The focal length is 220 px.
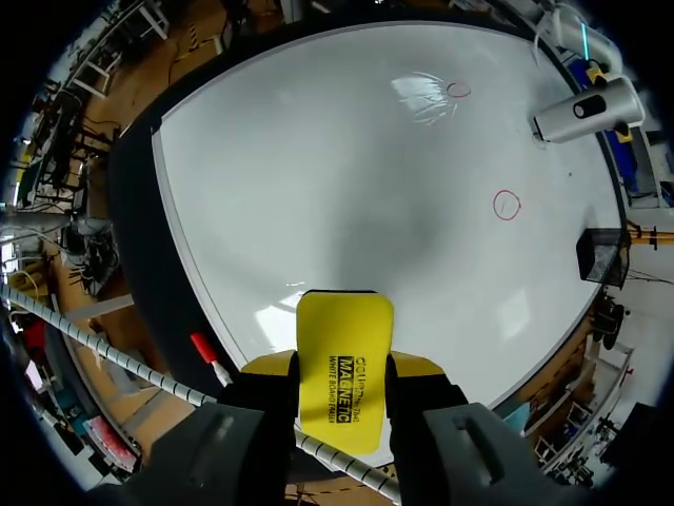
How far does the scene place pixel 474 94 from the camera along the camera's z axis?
0.626 ft

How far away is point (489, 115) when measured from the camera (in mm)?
193

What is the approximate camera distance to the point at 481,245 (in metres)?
0.203

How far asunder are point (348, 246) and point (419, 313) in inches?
3.81

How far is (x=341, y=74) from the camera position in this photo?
18.8 centimetres

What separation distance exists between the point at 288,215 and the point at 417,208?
0.399 ft

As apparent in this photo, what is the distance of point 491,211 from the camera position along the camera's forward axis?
0.658 feet

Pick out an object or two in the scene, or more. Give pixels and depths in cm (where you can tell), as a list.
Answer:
- yellow eraser (343, 363): 9.8 cm
- probe (586, 110)

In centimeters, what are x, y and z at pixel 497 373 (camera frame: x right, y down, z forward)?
(20.8, 15.5, 21.4)

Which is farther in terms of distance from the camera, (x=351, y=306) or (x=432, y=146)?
(x=432, y=146)

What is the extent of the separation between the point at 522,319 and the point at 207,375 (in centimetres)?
40.7

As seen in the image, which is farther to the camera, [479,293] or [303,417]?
[479,293]

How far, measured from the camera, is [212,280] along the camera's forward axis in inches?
7.84

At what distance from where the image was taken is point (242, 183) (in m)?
0.194

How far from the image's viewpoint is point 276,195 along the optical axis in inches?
7.71

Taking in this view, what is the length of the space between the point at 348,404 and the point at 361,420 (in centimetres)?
1.4

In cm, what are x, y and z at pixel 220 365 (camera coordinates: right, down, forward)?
(-14.1, 12.4, 20.7)
